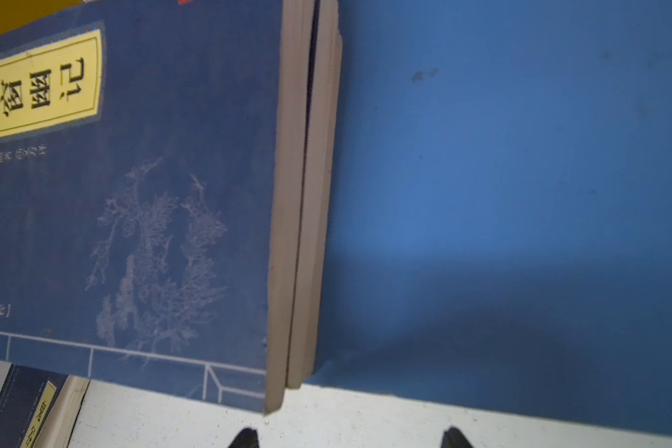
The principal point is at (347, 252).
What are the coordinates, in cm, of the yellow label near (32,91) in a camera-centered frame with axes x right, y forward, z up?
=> (-12.9, 13.5, 6.2)
